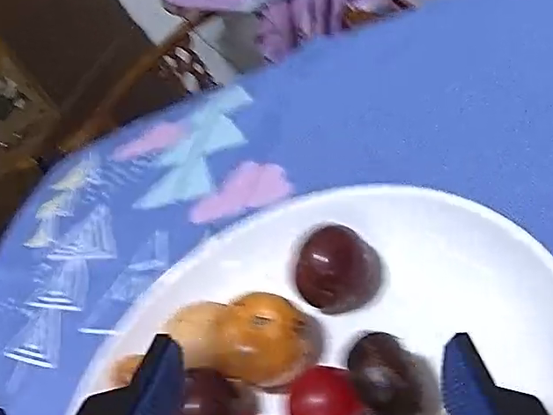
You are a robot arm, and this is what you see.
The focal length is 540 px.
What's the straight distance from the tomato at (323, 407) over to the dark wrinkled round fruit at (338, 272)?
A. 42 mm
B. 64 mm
B
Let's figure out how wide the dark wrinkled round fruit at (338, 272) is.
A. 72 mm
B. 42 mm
B
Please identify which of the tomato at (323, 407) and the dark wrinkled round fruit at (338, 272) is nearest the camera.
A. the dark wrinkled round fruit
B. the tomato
B
